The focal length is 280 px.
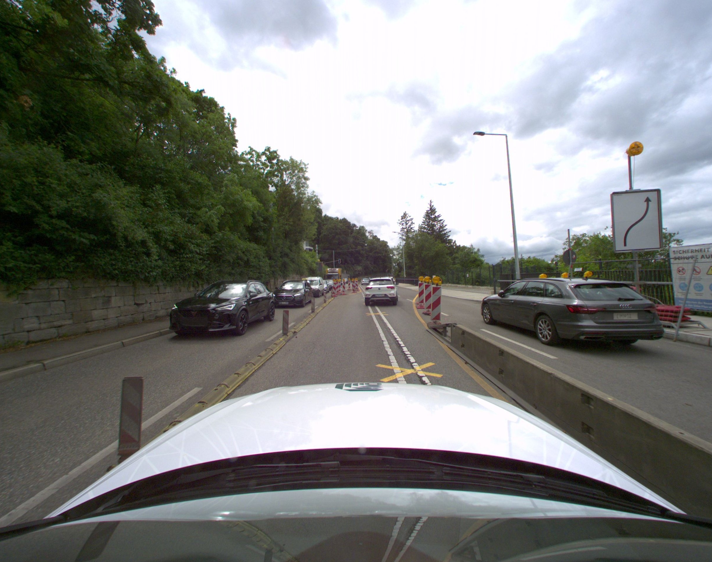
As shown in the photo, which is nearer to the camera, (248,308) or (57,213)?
(57,213)

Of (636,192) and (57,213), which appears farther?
(636,192)

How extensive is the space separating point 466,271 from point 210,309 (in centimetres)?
3655

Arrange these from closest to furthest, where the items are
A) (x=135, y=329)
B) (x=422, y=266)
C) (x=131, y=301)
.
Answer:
1. (x=135, y=329)
2. (x=131, y=301)
3. (x=422, y=266)

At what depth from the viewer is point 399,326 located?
9.03 m

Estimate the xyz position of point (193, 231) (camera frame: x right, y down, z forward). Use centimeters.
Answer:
(-668, -202, 1158)

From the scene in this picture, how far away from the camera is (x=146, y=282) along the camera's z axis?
31.7ft

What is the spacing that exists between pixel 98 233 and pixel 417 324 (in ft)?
30.4

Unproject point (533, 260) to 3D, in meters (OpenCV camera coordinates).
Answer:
(17.52, -2.02, 28.11)

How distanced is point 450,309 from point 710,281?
7.63m

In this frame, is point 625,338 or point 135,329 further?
point 135,329

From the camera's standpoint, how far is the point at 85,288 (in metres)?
7.40

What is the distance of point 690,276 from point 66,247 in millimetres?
16272

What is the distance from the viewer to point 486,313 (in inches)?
358

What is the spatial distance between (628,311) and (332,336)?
6199mm

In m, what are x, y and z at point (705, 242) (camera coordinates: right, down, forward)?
(9.16, -0.99, 7.47)

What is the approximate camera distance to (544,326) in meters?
6.25

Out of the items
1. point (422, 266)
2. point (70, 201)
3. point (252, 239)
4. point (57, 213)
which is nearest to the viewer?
point (57, 213)

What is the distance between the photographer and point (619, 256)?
2465cm

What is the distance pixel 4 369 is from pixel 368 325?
7.68 m

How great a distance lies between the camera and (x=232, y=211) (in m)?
14.6

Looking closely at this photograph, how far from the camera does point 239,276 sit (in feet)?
57.0

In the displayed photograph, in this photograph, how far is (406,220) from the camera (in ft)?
224
